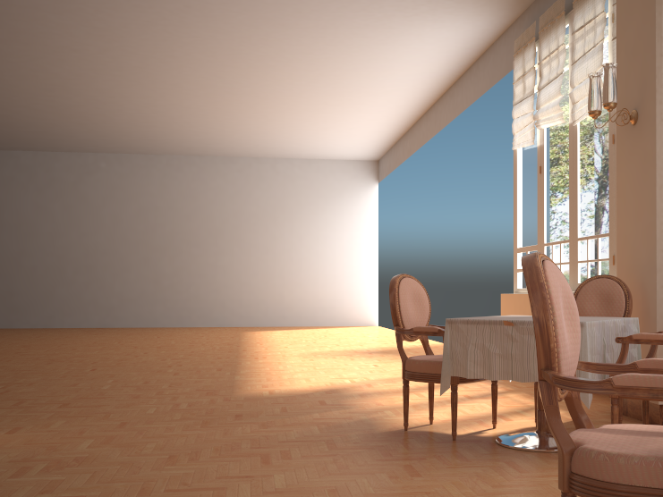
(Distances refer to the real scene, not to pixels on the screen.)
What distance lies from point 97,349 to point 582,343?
29.9 ft

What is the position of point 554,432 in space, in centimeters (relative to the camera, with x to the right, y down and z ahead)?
(57, 47, 199)

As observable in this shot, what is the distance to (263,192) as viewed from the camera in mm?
18935

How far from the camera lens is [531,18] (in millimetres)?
8735

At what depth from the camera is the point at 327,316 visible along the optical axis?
62.1ft

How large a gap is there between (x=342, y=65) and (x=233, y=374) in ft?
17.2

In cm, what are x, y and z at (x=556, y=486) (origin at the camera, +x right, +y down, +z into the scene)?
(95, 100, 324)

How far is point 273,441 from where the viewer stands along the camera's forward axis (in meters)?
4.33

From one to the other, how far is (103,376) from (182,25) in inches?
173

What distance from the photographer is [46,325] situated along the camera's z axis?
18274mm

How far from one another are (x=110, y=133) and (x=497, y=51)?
9123mm

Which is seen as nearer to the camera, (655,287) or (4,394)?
(655,287)

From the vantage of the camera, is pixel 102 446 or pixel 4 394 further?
pixel 4 394

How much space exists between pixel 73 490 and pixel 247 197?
51.8 ft

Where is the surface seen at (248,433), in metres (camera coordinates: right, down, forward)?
(-0.48, 1.07, 4.59)

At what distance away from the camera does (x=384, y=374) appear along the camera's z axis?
25.8 feet

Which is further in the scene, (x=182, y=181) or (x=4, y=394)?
(x=182, y=181)

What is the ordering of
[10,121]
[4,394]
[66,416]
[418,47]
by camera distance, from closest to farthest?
[66,416]
[4,394]
[418,47]
[10,121]

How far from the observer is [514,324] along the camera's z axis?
12.9ft

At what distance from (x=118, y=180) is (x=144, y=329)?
3.58 metres

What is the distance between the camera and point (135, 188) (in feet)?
61.2

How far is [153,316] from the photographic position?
18.5 meters

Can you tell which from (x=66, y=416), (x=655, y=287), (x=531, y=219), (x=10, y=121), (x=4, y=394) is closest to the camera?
(x=655, y=287)
